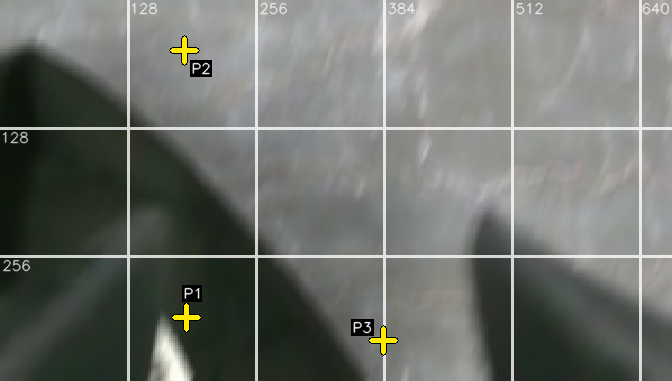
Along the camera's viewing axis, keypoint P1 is 18.6 cm out.
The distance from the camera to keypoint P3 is 20.5 cm.
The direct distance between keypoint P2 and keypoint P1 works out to 6.8 cm.
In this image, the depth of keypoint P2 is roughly 20.0 cm.
